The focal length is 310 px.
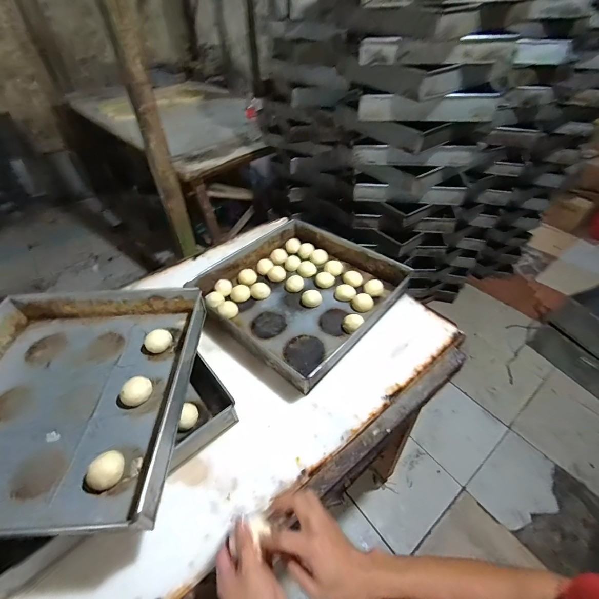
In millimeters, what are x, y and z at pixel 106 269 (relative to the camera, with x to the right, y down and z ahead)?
(-1454, -226, 2363)

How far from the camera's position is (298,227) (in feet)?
3.141

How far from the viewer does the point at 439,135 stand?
1006 millimetres

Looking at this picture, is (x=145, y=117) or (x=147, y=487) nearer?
(x=147, y=487)

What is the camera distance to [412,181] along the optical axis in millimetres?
1055

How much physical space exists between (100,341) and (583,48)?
6.301 ft

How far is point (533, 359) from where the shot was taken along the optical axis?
165.4cm

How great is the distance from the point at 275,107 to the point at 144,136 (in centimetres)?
60.3

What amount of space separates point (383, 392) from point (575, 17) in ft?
5.262

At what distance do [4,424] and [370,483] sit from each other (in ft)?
3.970

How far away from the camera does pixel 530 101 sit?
122.6 centimetres

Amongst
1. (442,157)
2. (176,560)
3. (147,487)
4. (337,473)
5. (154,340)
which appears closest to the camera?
(147,487)

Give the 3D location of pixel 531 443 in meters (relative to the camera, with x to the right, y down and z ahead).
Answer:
(1.028, 0.638, 1.392)

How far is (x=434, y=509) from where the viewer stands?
4.081 ft

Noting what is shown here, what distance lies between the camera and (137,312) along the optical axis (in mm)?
685

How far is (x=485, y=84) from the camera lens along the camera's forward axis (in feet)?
3.046

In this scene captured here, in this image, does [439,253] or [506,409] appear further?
[506,409]

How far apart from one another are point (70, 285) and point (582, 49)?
303.7 cm

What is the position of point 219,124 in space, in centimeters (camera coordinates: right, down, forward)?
(-61.5, -134.2, 240.4)

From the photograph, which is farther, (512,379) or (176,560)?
(512,379)

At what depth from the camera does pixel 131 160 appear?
2.306 m

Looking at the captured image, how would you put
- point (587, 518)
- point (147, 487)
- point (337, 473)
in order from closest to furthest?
point (147, 487) < point (337, 473) < point (587, 518)

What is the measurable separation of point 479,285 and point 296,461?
5.601 ft
